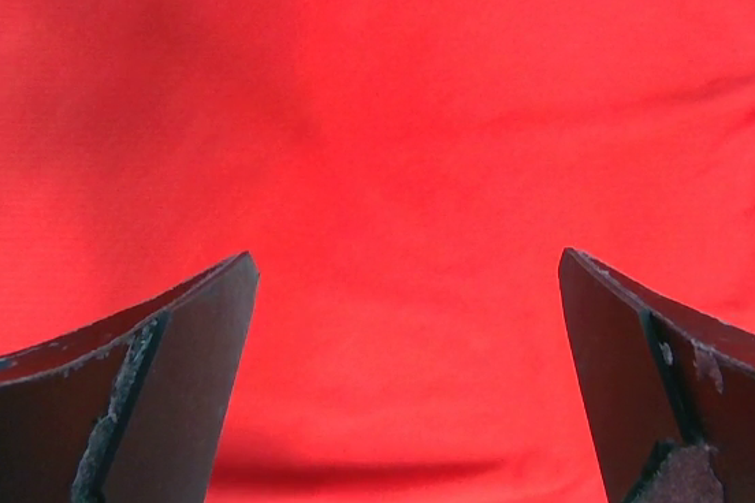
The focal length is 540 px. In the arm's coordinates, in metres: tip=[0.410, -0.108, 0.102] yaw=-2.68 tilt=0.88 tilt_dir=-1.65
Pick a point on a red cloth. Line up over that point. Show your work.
Red cloth: at (398, 84)
Spot straight below the gripper: (295, 215)
Offset right in the picture ≈ 0.050 m
Offset up in the picture ≈ 0.055 m
Picture right, in the arm's axes = (cos(yaw), sin(yaw)) = (cos(-2.68), sin(-2.68)) = (-0.895, -0.445)
Picture up, in the arm's axes = (-sin(yaw), cos(yaw)) = (0.445, -0.895)
Move = offset right · picture right + offset up · picture up = 0.050 · (-0.895, -0.445) + 0.055 · (0.445, -0.895) = (-0.020, -0.071) m
New position = tip + move = (0.410, -0.108) + (-0.020, -0.071) = (0.390, -0.179) m
Length of the move = √((-0.020)² + (-0.071)²) = 0.074 m
Lined up before moving (within 0.02 m)? 0.074 ≥ 0.02, so no
